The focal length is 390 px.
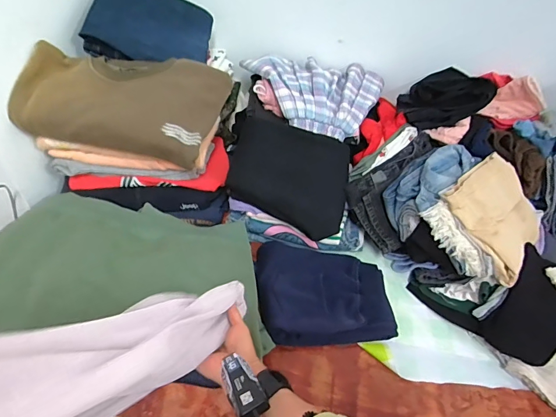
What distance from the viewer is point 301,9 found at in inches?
54.10

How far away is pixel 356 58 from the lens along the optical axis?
1.312 meters

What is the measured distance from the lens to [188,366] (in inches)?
18.20

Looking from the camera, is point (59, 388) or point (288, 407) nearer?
point (59, 388)

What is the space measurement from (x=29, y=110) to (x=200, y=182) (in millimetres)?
352

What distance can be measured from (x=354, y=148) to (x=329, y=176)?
15.8 centimetres

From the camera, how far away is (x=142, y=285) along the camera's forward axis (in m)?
0.696

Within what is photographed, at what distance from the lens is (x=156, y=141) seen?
0.734 metres

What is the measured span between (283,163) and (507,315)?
21.61 inches

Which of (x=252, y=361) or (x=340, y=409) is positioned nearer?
(x=252, y=361)

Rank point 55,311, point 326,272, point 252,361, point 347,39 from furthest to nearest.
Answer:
point 347,39, point 326,272, point 55,311, point 252,361

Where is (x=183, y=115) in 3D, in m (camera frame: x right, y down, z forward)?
(-0.181, -0.179, 0.740)

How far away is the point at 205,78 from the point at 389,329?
0.629 metres

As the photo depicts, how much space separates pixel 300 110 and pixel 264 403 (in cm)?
65.1

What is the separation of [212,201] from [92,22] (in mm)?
464

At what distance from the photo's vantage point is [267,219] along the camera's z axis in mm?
874

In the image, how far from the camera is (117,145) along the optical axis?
754 mm

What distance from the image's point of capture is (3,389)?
34.5 centimetres

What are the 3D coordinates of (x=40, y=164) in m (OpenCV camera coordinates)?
(-0.520, -0.096, 0.847)

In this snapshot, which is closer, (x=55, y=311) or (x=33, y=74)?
(x=55, y=311)

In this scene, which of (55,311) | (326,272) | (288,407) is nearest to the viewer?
(288,407)

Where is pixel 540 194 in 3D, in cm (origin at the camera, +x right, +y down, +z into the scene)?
(60.7, -3.2, 89.5)

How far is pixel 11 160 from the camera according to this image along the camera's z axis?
76.5cm
